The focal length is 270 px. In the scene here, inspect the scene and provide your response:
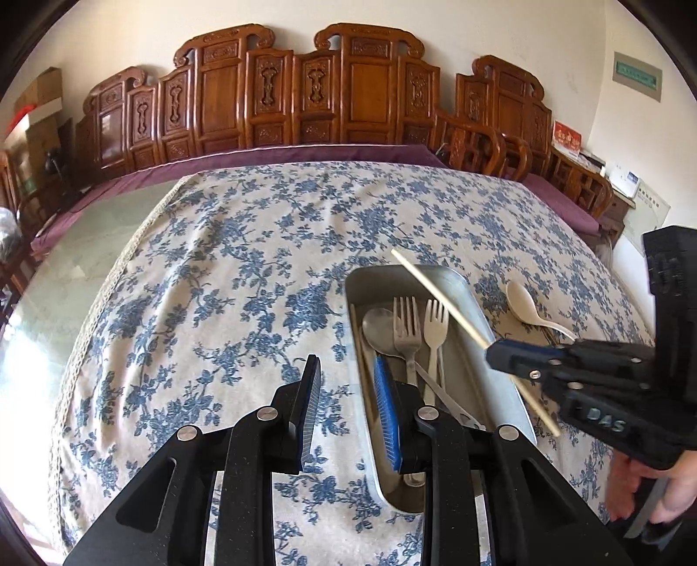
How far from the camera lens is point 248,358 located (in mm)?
236

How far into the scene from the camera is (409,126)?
3.549 ft

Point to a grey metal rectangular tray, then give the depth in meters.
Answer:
(479, 317), 0.223 meters

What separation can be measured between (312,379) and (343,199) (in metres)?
0.400

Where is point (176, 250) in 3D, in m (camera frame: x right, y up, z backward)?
(-0.257, 0.068, -0.338)

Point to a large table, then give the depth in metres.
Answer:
(244, 278), 0.308 metres

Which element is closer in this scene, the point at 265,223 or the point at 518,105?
the point at 265,223

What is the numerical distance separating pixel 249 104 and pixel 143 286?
43.52 inches

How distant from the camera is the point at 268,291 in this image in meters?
0.297

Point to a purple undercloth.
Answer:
(279, 158)

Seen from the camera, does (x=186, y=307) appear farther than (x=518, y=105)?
No

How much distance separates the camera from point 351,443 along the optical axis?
0.190 meters

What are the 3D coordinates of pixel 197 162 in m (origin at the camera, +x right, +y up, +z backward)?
(-0.668, 0.598, -0.947)

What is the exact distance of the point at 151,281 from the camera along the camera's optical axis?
0.972 ft

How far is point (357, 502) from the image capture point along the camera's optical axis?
15.5 cm

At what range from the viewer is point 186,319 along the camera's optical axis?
0.854 ft

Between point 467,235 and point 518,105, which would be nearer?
point 467,235

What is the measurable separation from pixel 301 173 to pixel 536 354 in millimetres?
559

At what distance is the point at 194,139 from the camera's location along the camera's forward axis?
98.2 centimetres

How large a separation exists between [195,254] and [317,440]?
0.289 m
